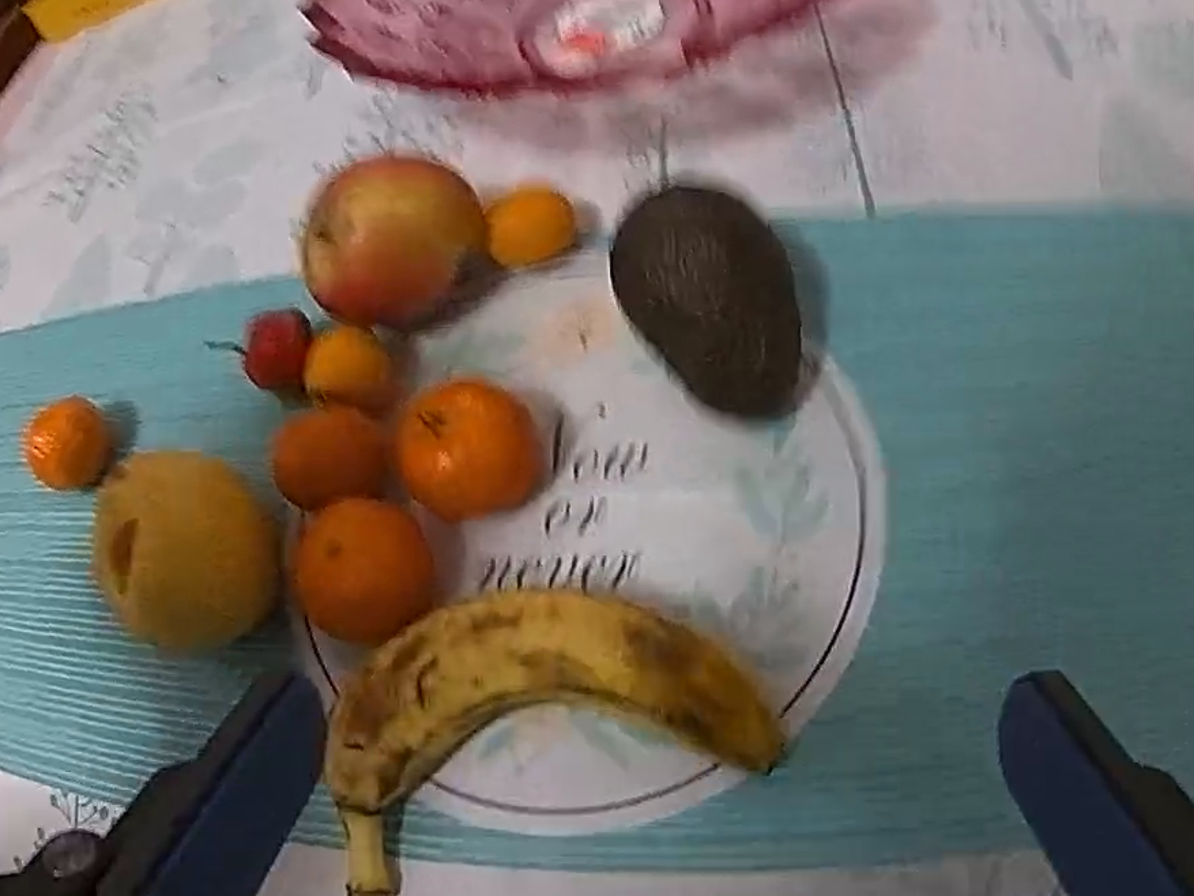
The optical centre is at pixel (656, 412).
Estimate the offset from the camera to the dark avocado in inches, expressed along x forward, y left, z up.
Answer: 9.6, -0.5, 1.9
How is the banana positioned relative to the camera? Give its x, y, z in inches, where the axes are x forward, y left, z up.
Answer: 8.6, 1.9, -2.4
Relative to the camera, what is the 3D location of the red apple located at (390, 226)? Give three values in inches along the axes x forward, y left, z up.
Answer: 10.3, 3.6, 2.8
